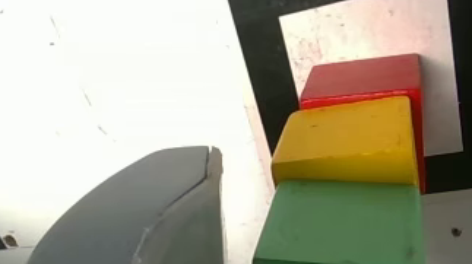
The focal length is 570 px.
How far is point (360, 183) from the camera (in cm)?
16.0
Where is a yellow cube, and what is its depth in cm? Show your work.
Pixel: (360, 140)
Endpoints: (279, 140), (414, 140)
Apparent size = 414 - 279 = 135 px
Actual size ≈ 4.0 cm
Depth = focal length × actual size / apparent size = 570 × 4.0 / 135 = 16.9 cm
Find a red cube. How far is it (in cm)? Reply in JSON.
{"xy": [360, 80], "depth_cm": 20.2}
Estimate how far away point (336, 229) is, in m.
0.144
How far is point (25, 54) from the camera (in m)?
0.261
